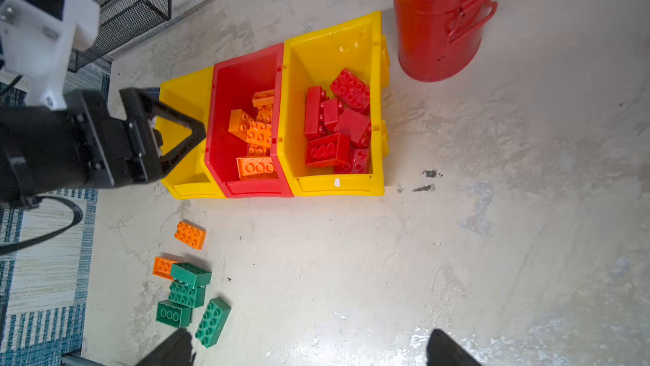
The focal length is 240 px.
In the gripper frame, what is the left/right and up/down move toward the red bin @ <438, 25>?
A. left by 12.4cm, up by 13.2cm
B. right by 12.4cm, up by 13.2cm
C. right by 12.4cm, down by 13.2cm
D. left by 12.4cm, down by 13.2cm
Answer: B
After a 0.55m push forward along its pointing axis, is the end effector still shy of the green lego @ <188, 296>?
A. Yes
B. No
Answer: B
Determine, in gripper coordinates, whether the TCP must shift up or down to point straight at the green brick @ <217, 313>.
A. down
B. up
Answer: A
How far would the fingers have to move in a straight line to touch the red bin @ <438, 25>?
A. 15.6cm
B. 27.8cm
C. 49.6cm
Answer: B
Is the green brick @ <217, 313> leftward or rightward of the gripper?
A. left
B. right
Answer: A
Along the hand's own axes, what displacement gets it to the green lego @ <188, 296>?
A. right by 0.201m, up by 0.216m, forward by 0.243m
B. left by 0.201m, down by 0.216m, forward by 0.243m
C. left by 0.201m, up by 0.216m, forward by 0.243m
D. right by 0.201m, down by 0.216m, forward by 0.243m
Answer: B
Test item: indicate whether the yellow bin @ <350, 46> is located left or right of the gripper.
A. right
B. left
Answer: A
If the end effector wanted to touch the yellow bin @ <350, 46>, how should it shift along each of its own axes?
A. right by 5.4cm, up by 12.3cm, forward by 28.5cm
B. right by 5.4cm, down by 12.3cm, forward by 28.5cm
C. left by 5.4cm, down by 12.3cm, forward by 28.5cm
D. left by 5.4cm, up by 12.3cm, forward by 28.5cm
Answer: A
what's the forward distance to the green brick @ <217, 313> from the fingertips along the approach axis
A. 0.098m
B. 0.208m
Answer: B
